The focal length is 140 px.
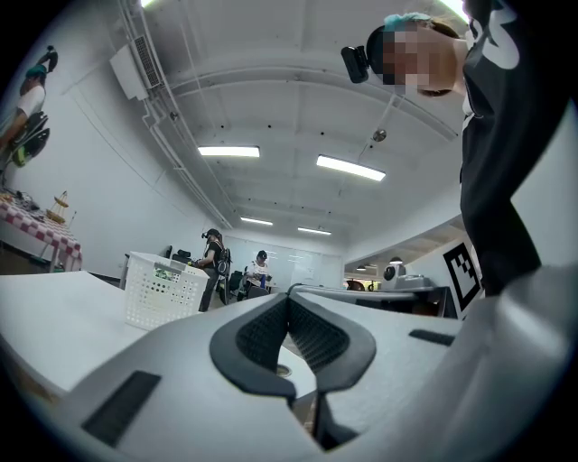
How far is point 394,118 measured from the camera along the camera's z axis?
1.60 m

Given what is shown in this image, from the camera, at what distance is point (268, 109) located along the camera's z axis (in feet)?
6.49

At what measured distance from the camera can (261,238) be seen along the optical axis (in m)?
5.62

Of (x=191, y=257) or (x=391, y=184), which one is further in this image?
(x=191, y=257)

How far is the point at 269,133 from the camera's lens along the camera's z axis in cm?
248.2

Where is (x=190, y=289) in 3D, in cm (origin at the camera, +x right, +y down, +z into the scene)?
(-29.3, 18.3, 33.6)

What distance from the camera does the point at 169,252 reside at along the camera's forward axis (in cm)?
292.4

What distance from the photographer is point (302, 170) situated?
334.1 cm

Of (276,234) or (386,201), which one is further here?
(276,234)

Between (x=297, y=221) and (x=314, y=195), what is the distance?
1.92 meters

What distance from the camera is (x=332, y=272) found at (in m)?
5.27

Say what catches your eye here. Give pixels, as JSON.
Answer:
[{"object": "basket", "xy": [163, 289]}]

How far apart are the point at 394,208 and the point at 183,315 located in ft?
14.20

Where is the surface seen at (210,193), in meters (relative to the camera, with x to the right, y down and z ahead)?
(-2.654, -1.202, 4.249)

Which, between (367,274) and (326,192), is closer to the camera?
(326,192)

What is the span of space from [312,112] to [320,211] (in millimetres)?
3532

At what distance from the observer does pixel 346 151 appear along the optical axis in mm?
2533

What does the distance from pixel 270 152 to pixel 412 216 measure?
11.787ft
